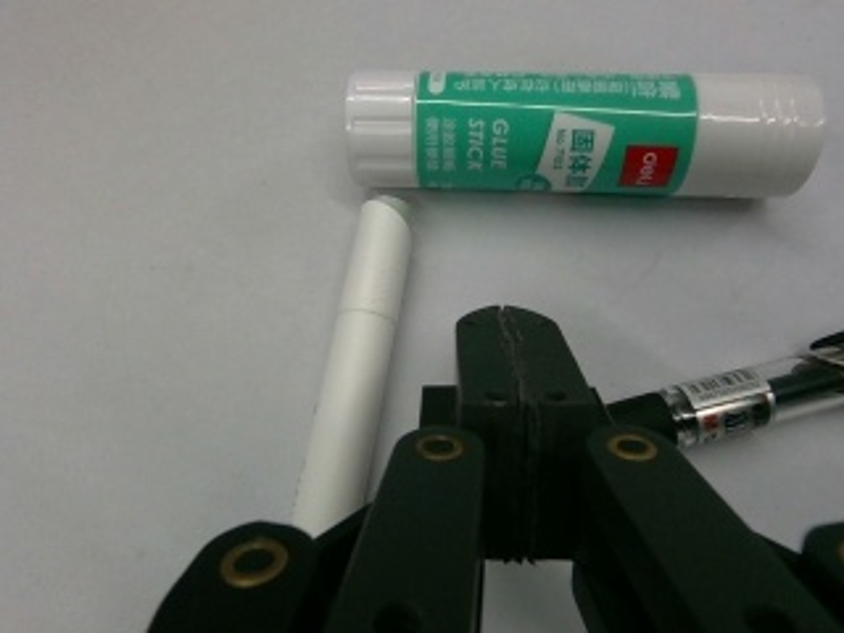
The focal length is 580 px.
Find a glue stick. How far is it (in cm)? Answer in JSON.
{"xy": [634, 135], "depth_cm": 11.5}
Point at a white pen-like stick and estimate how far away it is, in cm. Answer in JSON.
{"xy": [349, 399], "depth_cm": 10.9}
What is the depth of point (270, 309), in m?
0.128
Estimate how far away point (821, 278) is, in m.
0.127
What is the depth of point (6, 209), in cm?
14.0
